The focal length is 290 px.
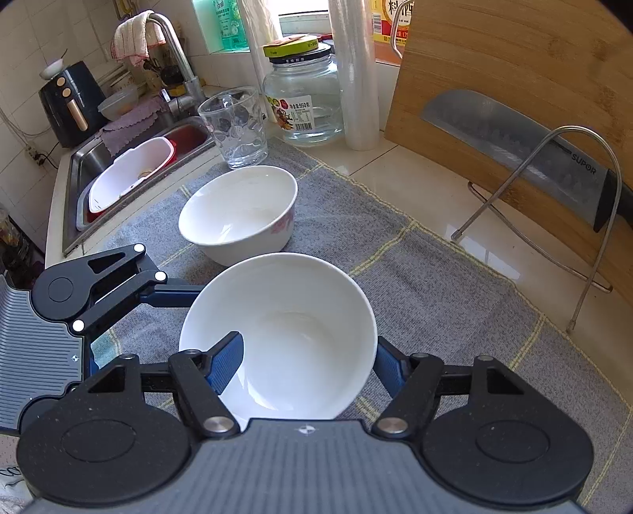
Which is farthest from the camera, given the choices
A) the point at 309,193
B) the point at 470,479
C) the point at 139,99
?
the point at 139,99

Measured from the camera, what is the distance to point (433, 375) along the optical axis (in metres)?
0.080

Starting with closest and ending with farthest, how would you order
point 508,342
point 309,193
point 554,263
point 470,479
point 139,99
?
point 470,479, point 508,342, point 554,263, point 309,193, point 139,99

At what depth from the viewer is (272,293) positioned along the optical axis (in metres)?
0.173

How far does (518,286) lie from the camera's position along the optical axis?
21.7 cm

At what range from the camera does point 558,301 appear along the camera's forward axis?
19.7 cm

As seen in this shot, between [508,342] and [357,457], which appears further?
[508,342]

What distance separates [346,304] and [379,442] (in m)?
0.106

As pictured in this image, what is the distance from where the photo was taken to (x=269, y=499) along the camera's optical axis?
0.036 metres

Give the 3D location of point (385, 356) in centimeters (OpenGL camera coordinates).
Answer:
(3.2, -3.5, -11.4)

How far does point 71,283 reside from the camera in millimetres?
138

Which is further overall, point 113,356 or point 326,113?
point 326,113

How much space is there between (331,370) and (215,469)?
0.112 m

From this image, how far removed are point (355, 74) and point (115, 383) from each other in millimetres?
363

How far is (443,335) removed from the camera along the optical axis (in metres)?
0.208

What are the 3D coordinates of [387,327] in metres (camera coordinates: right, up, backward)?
(0.063, -0.045, -0.222)

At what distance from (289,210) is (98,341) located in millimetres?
241

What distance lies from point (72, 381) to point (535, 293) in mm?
344

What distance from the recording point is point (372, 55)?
0.267 meters

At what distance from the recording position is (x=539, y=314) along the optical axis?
0.196m

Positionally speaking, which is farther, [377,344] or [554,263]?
[554,263]

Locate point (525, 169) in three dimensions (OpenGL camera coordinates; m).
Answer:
(0.175, 0.080, -0.177)

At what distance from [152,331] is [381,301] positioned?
0.214 meters
